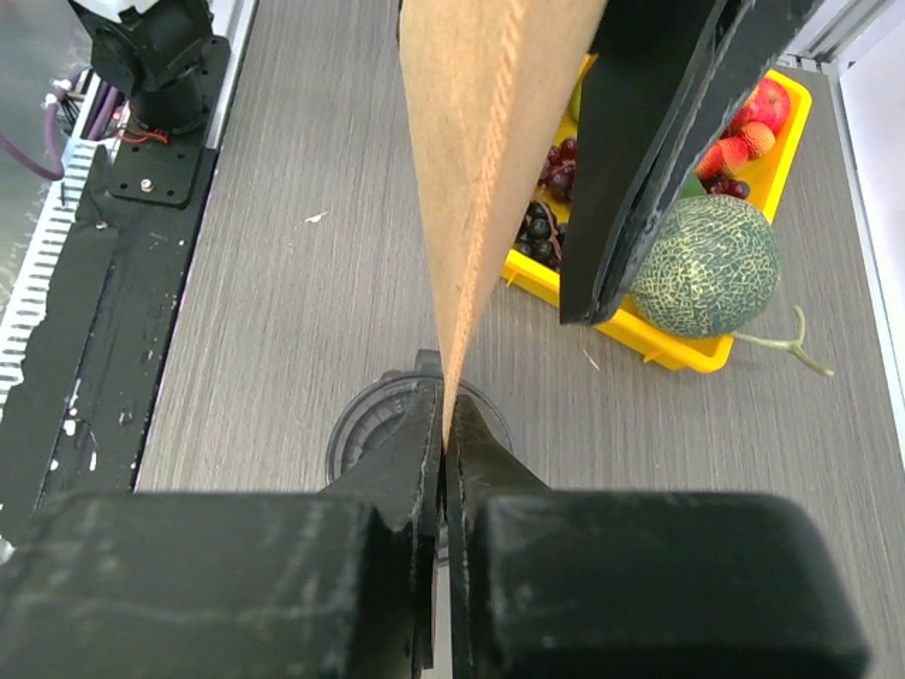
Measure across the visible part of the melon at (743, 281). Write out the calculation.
Actual span ≈ 9.3 cm
Opposite edges: (730, 333), (762, 214)
Apparent span = √((762 − 730)² + (333 − 214)²) = 123 px
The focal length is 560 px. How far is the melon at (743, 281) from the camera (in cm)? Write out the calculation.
Depth = focal length × actual span / apparent span = 560 × 9.3 / 123 = 42.3 cm
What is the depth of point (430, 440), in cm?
10.7
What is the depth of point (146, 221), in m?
0.493
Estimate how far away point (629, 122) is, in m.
0.126
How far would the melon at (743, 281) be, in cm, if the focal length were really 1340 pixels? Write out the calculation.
Depth = focal length × actual span / apparent span = 1340 × 9.3 / 123 = 101.3 cm
